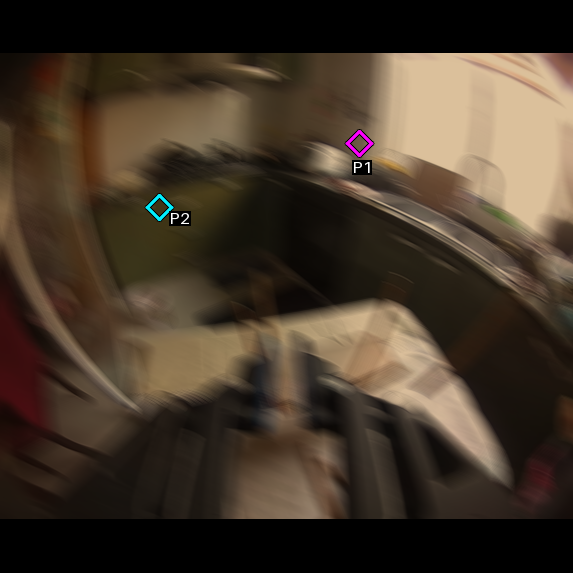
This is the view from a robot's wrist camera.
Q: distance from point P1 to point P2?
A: My estimate is 1.49 m.
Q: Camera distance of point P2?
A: I'd estimate 1.22 m.
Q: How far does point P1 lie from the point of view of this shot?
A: Point P1 sits about 1.32 m away.
